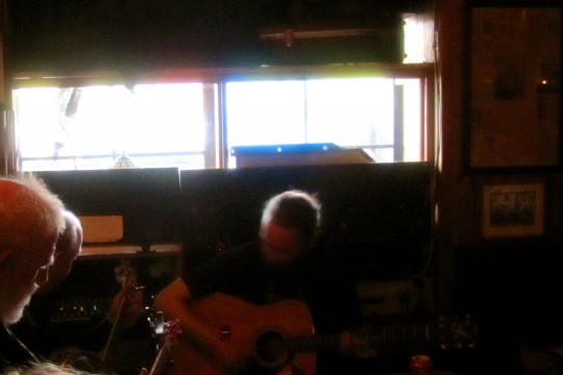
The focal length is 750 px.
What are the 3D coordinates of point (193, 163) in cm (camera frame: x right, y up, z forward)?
(-41, 11, 350)

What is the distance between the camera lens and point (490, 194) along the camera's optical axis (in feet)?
12.0

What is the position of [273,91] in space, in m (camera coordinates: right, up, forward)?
(-0.04, 0.45, 3.54)

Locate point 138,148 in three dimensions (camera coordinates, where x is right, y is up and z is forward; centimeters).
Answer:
(-66, 18, 344)

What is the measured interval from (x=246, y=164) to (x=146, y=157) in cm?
49

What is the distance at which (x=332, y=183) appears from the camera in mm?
3368

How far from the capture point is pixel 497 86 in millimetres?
3623

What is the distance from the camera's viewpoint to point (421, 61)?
3.62 m

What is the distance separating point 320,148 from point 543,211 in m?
1.14

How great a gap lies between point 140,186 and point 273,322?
31.1 inches

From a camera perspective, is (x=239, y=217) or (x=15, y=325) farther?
(x=239, y=217)

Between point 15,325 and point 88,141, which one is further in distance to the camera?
point 88,141

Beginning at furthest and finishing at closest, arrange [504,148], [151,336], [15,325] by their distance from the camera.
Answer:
[504,148]
[151,336]
[15,325]

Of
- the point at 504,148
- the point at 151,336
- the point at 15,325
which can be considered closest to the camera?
the point at 15,325

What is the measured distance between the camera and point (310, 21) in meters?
3.41

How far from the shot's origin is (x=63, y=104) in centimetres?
336

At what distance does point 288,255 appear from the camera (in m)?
3.15

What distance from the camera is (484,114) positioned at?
11.9 ft

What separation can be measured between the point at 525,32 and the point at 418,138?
0.69m

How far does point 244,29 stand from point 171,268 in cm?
112

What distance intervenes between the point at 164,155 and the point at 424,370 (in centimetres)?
159

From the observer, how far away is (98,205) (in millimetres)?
3138

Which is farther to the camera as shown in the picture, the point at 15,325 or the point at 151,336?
the point at 151,336
